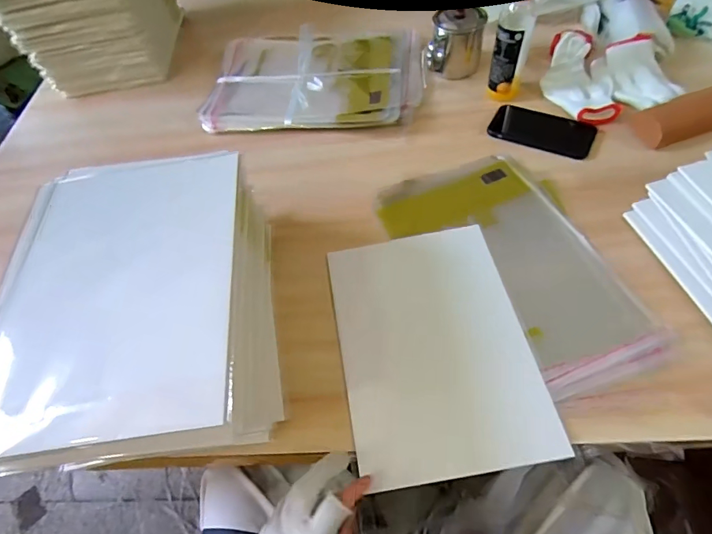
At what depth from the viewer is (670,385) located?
18.01 inches

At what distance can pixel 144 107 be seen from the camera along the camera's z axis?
0.755m

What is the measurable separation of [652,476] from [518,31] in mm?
1064

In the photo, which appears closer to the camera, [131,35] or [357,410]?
[357,410]

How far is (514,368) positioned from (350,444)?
0.195 meters

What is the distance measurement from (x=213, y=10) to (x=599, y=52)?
84.6 centimetres

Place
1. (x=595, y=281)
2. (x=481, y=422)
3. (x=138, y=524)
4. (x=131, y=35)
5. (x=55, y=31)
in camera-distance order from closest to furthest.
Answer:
(x=481, y=422) → (x=595, y=281) → (x=55, y=31) → (x=131, y=35) → (x=138, y=524)

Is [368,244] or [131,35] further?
[131,35]

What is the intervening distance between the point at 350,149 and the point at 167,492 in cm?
106.7

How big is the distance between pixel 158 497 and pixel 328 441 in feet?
3.192

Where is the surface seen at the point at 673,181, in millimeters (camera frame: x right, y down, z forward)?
(366, -99, 500)

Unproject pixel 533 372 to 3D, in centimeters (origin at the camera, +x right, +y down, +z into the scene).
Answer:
(19.1, 11.3, 46.7)

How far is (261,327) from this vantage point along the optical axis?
0.475 metres

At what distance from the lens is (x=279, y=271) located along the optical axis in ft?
1.849

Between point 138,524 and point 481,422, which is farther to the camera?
point 138,524

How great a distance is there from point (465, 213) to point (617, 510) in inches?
15.16

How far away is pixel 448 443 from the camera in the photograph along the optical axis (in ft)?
1.447

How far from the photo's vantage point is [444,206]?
0.597 m

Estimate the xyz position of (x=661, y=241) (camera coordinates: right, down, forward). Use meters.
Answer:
(0.370, -0.032, 0.525)

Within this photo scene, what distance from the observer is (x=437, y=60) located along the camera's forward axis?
74.7 cm

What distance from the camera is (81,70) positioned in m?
0.695

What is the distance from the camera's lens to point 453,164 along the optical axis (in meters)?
0.643

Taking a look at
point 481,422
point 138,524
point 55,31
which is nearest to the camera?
point 481,422
